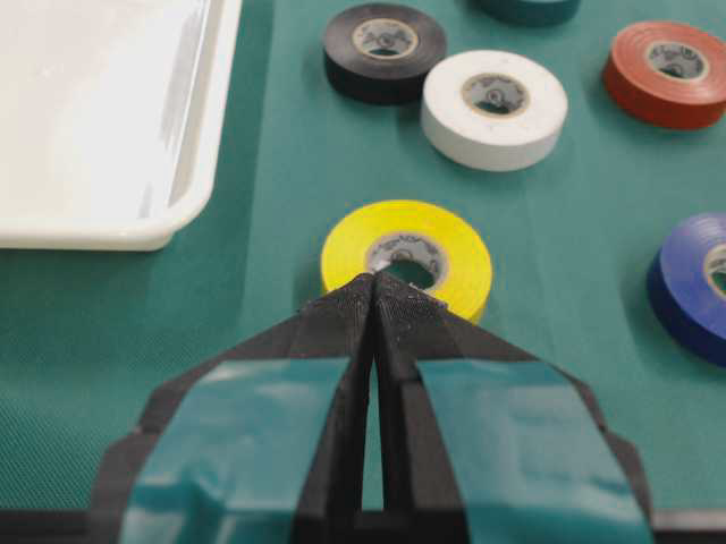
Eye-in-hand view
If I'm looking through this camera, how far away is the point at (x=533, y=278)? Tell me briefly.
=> That's 339 mm.
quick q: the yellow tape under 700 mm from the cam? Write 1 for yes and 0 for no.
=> 1
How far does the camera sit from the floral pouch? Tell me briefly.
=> I'd need a view that shows the floral pouch, and this one doesn't.
